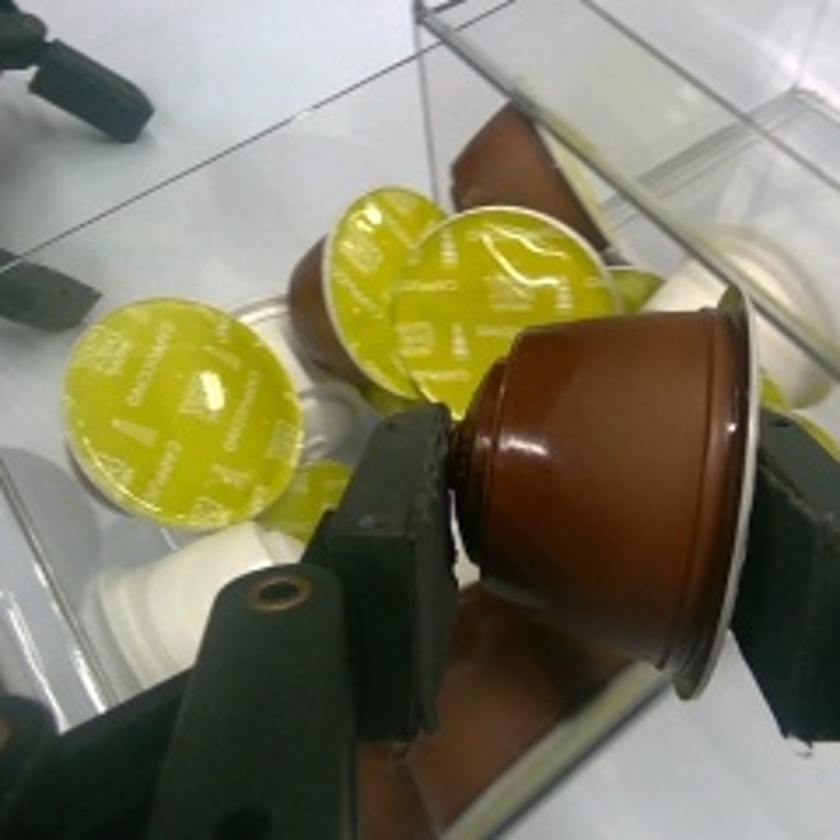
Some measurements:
Prompt: In a mirrored, selfie-style preview of this shot, which way from the brown coffee capsule seen at 603,442 is the yellow-green lid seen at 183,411: right or left?
Response: right

Prompt: If you scanned the image starting at its right edge, which would you reach last, the brown coffee capsule seen at 603,442 or the yellow-green lid?
Response: the yellow-green lid

Prompt: Advising a photographer using on-camera flash on two matching objects: which risks being underexposed, the yellow-green lid or the brown coffee capsule seen at 603,442?
Response: the yellow-green lid

Prompt: If you ran a tape measure from the lens to each object, which of the brown coffee capsule seen at 603,442 or the yellow-green lid would give the smaller reading?
Response: the brown coffee capsule

